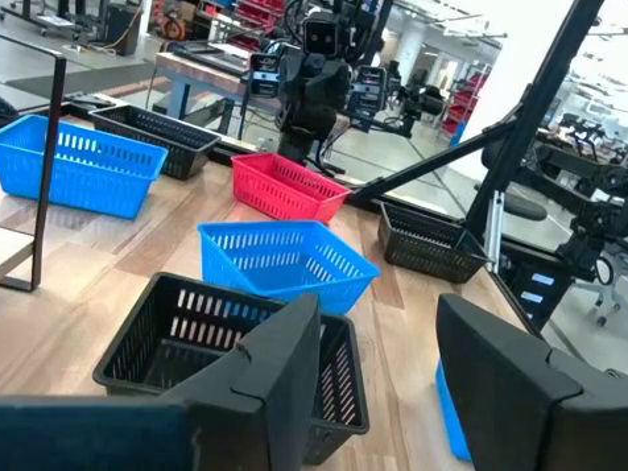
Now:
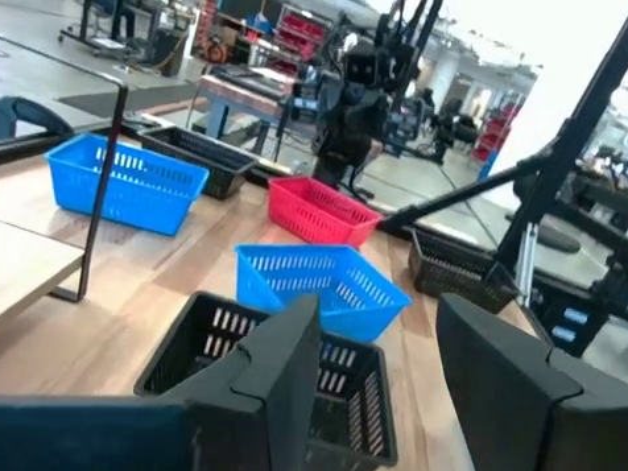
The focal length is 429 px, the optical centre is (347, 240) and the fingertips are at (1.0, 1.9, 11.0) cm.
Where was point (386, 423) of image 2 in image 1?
[357, 393]
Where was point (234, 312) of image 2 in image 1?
[199, 292]
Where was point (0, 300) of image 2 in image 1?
out of view
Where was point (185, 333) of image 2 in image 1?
[147, 316]
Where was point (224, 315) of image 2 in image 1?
[189, 296]
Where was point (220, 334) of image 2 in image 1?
[186, 315]
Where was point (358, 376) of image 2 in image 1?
[328, 349]
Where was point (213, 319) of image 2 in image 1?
[177, 301]
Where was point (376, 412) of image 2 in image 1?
[347, 383]
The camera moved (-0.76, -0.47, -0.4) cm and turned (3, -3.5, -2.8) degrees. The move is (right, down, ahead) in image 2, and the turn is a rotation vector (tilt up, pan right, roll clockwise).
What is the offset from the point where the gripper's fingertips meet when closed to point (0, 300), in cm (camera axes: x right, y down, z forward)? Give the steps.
In image 1: out of view, so can't triangulate
Depth: about 26.0 cm
Right of the camera: about -21.3 cm
Down from the camera: about 3.7 cm
From the fingertips = (right, down, depth) - fingertips = (-21.3, 3.7, 26.0) - (1.0, 1.9, 11.0) = (-22.3, 1.8, 15.0) cm
Between the fingers? no
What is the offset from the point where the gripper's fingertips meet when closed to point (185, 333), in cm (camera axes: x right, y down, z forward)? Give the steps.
In image 1: (147, 316)
Lens distortion: small
Corrected for the turn = (147, 316) rotated by (-3, 3.5, 2.8) degrees = (172, 328)
Shift in x = 172 - 185 = -13 px
Pixels from centre = 172 - 347 = -175 px
Depth = (focal length * move right - pixels from centre * move ahead) / shift = (429 * (-0.76) - (-175) * (-0.4)) / (-13) = (-326.04 - 70) / (-13) = -396.04 / (-13) = 30.5 cm
Right of the camera = (x - centre x) * depth / focal length = (185 - 347) * 30.5 / 429 = -11.5 cm
Down from the camera = (y - centre y) * depth / focal length = (333 - 240) * 30.5 / 429 = 6.6 cm
From the fingertips = (right, down, depth) - fingertips = (-11.5, 6.6, 30.5) - (1.0, 1.9, 11.0) = (-12.5, 4.7, 19.5) cm
Between the fingers? no
